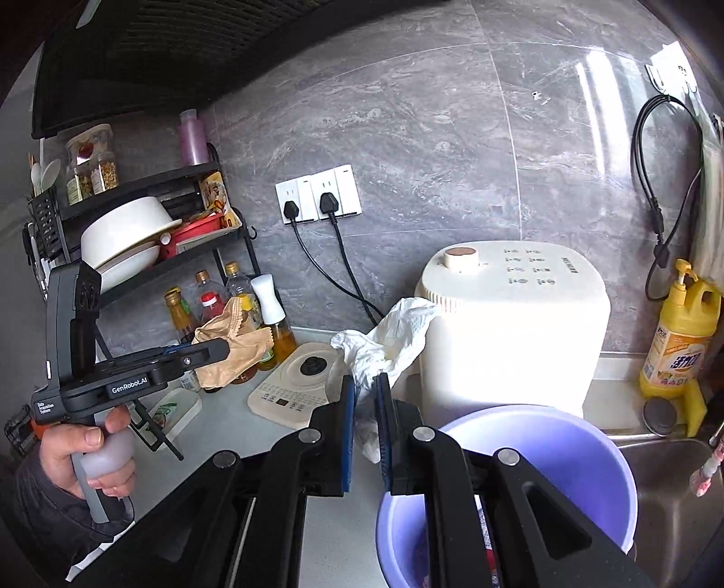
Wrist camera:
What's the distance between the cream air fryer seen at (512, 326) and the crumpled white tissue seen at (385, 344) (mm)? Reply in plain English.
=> The distance from the cream air fryer seen at (512, 326) to the crumpled white tissue seen at (385, 344) is 110 mm.
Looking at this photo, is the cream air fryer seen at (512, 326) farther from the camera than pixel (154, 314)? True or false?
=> false
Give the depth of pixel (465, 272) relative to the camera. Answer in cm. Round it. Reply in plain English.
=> Pixel (465, 272) lies at roughly 26 cm from the camera.
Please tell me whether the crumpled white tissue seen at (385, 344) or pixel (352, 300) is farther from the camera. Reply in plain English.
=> Of the crumpled white tissue seen at (385, 344) and pixel (352, 300), the more distant from the viewpoint is pixel (352, 300).
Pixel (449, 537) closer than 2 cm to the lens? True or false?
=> false
